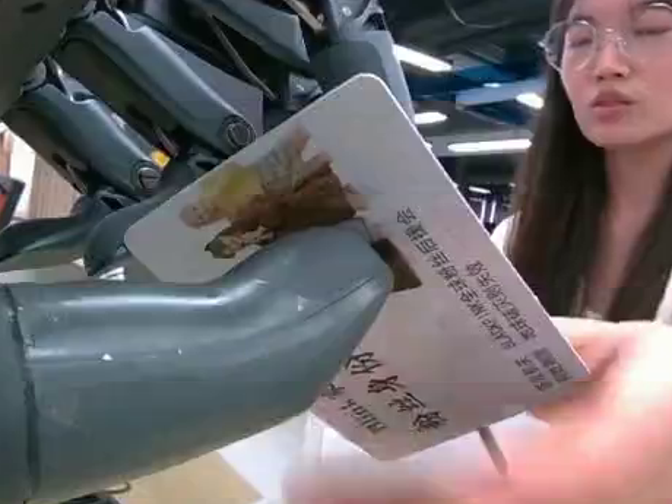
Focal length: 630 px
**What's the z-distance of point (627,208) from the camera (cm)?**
~60.0 cm.

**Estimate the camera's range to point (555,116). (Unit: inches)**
~24.5 in.

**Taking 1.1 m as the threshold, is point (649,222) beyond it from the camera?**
No.

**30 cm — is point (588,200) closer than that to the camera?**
No.

